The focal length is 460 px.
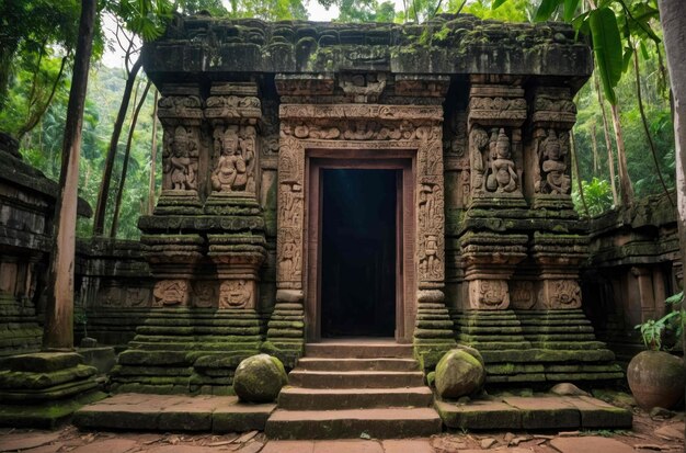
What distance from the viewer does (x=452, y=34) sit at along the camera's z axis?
651cm

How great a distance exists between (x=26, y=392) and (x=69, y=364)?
1.59 feet

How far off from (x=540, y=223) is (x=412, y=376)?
2.62 metres

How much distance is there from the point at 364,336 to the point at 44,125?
20.1m

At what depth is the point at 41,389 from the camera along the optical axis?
4836 millimetres

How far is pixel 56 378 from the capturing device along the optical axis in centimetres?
495

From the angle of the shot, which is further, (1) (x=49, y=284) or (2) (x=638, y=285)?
(2) (x=638, y=285)

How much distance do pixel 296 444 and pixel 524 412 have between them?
2.32 meters

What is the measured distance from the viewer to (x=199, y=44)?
6.40 metres

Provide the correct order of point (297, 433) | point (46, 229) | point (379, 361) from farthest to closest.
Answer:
point (46, 229) > point (379, 361) > point (297, 433)

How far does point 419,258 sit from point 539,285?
66.5 inches

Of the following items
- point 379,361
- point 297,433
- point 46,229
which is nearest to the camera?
point 297,433

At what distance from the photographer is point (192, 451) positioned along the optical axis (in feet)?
13.7

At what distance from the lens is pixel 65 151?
5.24 metres

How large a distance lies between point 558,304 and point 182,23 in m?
6.48

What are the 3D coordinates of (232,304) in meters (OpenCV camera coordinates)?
(-1.47, 1.04, 6.16)

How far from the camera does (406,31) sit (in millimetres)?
6535

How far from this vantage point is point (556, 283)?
6.15 meters

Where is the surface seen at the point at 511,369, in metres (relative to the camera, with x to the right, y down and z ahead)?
(2.05, 1.74, 5.62)

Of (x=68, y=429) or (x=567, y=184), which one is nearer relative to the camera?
(x=68, y=429)

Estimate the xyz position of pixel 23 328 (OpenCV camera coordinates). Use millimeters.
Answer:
(-4721, 1506, 6820)

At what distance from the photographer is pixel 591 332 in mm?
5980

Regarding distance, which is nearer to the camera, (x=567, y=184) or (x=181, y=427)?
(x=181, y=427)
